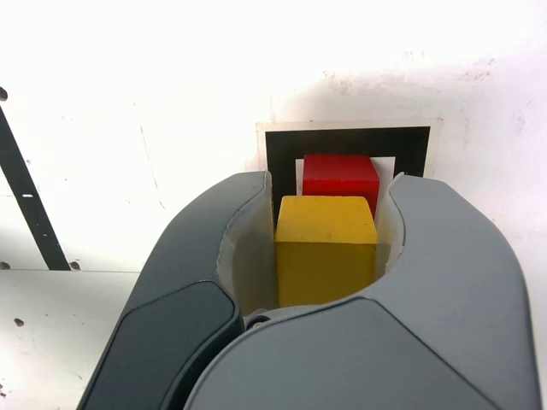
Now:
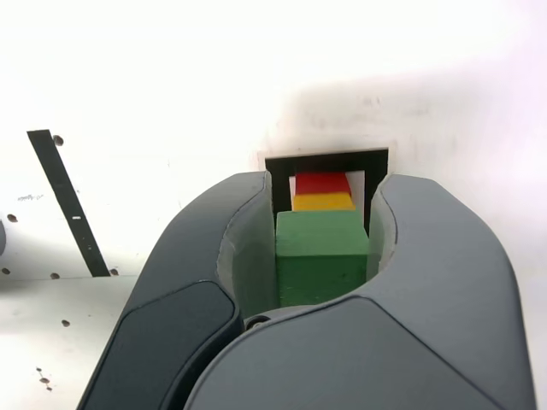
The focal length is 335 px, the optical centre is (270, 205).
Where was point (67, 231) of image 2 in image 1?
[18, 211]
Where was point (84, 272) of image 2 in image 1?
[39, 263]
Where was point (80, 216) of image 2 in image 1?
[32, 194]
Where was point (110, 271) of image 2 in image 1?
[70, 264]
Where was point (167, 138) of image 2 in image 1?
[139, 98]
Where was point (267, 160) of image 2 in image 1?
[268, 133]
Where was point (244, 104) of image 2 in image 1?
[241, 55]
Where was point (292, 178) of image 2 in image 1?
[300, 161]
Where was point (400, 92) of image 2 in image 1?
[455, 48]
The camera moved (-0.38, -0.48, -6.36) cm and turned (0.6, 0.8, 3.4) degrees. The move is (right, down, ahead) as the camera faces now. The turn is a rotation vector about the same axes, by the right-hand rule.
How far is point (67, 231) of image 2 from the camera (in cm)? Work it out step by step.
In image 1: (18, 211)
Lens distortion: small
With the camera's turn undone = (18, 211) rotated by (-0.6, -0.8, -3.4) degrees = (11, 230)
Shift in x = 11 - 67 = -56 px
Pixels from centre = 11 - 270 = -259 px
Depth = (focal length · move right - pixels from centre · move ahead) / shift = (335 · (-0.38) - (-259) · (-6.36)) / (-56) = (-127.3 - 1647.24) / (-56) = -1774.54 / (-56) = 31.7 cm
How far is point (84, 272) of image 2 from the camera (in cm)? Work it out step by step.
In image 1: (39, 263)
Lens distortion: small
With the camera's turn undone = (39, 263) rotated by (-0.6, -0.8, -3.4) degrees = (36, 281)
Shift in x = 36 - 84 = -48 px
Pixels from centre = 36 - 270 = -234 px
Depth = (focal length · move right - pixels from centre · move ahead) / shift = (335 · (-0.38) - (-234) · (-6.36)) / (-48) = (-127.3 - 1488.24) / (-48) = -1615.54 / (-48) = 33.7 cm
